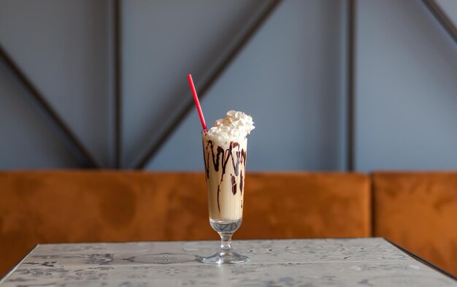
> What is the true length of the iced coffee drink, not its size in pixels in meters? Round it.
0.2
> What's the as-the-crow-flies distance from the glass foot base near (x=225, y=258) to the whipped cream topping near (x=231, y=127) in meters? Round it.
0.2
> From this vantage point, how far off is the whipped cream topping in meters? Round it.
1.3
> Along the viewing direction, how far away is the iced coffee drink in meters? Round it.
1.3
